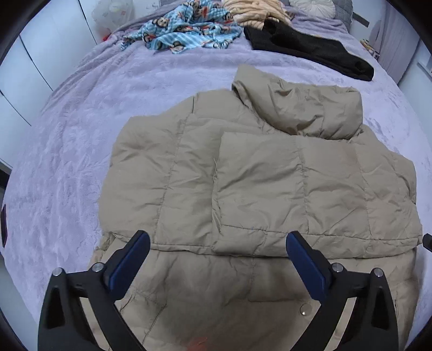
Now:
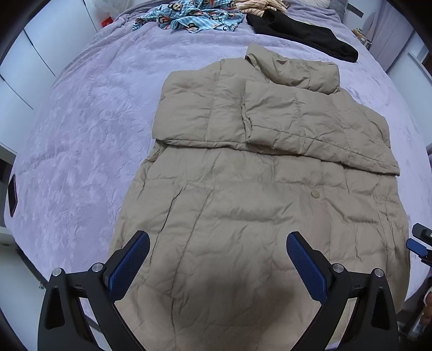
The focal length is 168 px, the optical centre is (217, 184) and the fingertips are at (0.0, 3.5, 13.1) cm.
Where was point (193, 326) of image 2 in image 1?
out of view
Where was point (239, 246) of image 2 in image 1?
out of view
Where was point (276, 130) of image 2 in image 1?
[260, 230]
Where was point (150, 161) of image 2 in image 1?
[102, 249]
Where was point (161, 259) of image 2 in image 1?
out of view
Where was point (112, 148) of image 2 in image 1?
[72, 216]
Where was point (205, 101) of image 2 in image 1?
[159, 175]
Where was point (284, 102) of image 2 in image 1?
[281, 171]
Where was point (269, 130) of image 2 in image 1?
[249, 232]
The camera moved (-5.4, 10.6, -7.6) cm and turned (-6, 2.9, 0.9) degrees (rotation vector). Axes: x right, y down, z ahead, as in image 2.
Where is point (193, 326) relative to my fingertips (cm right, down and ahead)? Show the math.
Match in image 1: out of view, so can't triangulate
Estimated depth ≈ 14.0 cm
Right of the camera ≈ -2.8 cm
Down from the camera ≈ 16.1 cm
Offset = (right, down, depth) - fingertips = (-2.8, 16.1, 14.0) - (0.0, 3.5, 13.1) = (-2.8, 12.6, 0.9) cm
Is that point where the fingertips would close? no
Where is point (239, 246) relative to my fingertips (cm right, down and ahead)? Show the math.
Match in image 1: out of view, so can't triangulate
Estimated depth ≈ 18.1 cm
Right of the camera ≈ 2.4 cm
Down from the camera ≈ 7.0 cm
Offset = (right, down, depth) - fingertips = (2.4, 7.0, 18.1) - (0.0, 3.5, 13.1) = (2.4, 3.5, 5.0) cm
Is that point where the fingertips would close? no
